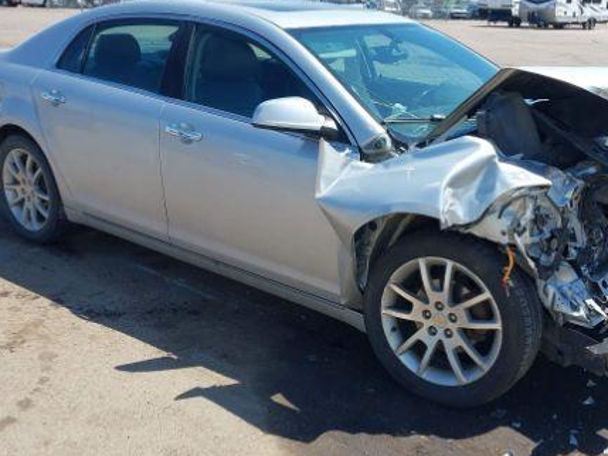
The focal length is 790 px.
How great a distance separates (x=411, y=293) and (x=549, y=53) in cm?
2131

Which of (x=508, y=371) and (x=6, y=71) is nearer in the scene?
(x=508, y=371)

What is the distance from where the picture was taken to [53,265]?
5.35m

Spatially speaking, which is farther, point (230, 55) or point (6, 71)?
point (6, 71)

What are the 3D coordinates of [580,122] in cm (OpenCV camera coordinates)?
(134, -51, 374)

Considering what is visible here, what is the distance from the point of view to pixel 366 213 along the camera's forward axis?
3.46m

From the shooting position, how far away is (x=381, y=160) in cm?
367

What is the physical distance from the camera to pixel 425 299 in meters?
3.56

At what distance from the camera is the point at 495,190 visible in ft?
10.5

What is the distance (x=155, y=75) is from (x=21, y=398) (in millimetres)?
1935

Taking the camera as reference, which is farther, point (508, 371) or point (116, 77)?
point (116, 77)

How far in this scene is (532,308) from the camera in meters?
3.26

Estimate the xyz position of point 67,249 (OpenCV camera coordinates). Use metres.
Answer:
(-1.63, 0.15, 5.62)

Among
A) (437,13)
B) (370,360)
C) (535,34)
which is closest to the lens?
(370,360)

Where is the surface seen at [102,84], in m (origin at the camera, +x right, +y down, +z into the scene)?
(-1.23, -0.88, 4.92)

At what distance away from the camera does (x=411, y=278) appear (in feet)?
11.9

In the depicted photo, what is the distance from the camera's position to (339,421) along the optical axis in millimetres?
3526

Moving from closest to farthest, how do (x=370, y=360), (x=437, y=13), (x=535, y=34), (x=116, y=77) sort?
(x=370, y=360) → (x=116, y=77) → (x=535, y=34) → (x=437, y=13)

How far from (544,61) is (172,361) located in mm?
17507

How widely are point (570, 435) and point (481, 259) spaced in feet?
2.91

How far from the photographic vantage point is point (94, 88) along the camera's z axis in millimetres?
4940

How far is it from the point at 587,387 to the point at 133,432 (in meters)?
2.13

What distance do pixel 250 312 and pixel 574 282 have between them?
1.97m
